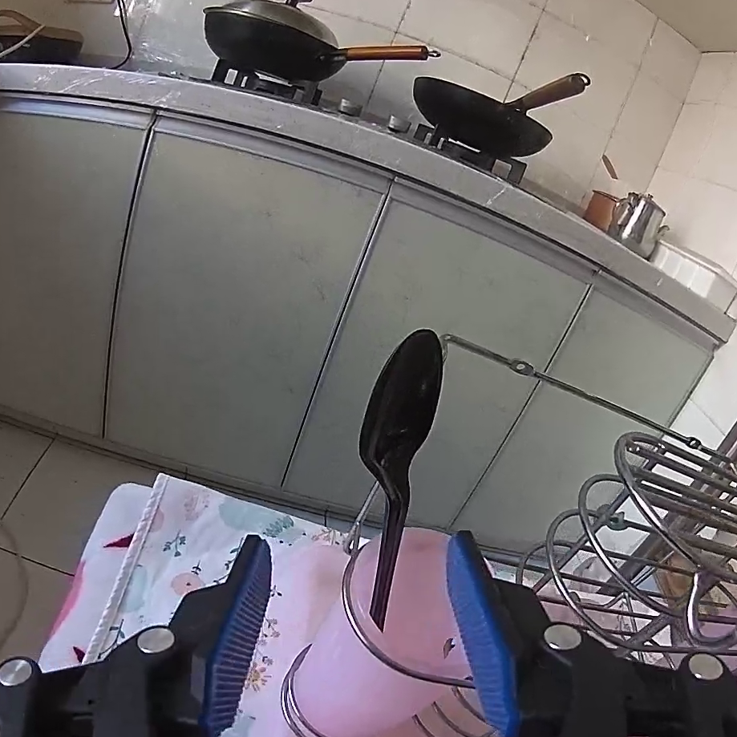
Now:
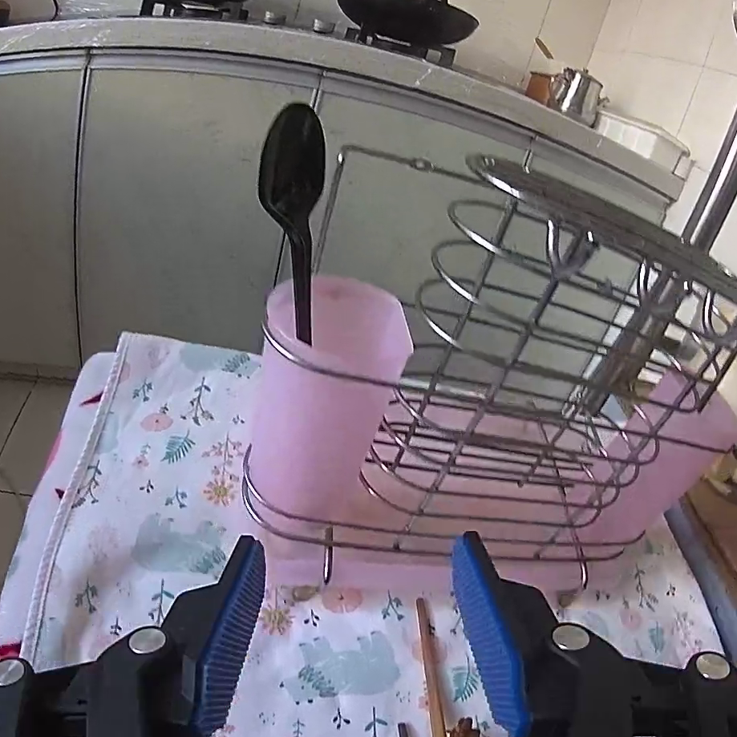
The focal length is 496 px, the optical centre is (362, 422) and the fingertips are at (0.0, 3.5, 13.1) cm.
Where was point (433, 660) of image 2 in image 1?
out of view
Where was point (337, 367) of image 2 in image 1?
[407, 664]
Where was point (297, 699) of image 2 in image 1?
out of view
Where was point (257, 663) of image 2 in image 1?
out of view
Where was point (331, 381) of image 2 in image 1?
[397, 674]
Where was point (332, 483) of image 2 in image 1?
[378, 728]
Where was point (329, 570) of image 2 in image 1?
out of view
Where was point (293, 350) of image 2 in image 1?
[365, 631]
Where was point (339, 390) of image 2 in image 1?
[403, 680]
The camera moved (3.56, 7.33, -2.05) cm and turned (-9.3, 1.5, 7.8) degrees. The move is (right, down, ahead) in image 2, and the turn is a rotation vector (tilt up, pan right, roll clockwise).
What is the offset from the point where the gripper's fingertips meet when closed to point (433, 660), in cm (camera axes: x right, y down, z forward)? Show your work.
In image 1: out of view, so can't triangulate
Depth ≈ 26.3 cm
Right of the camera ≈ 4.2 cm
Down from the camera ≈ 13.9 cm
From the fingertips = (right, down, depth) - fingertips = (4.2, 13.9, 26.3) - (0.0, 3.5, 13.1) = (4.2, 10.4, 13.2) cm
Would the fingertips close on that exact spot? no
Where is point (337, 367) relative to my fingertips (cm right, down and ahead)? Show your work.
In image 1: (407, 664)
Lens distortion: too large to triangulate
Depth ≈ 17.9 cm
Right of the camera = (x - centre x) × depth / focal length = (337 - 362) × 17.9 / 496 = -0.9 cm
Down from the camera = (y - centre y) × depth / focal length = (367 - 422) × 17.9 / 496 = -2.0 cm
From the fingertips = (right, down, depth) - fingertips = (-0.9, -2.0, 17.9) - (0.0, 3.5, 13.1) = (-0.9, -5.5, 4.8) cm
Would the fingertips close on that exact spot? no
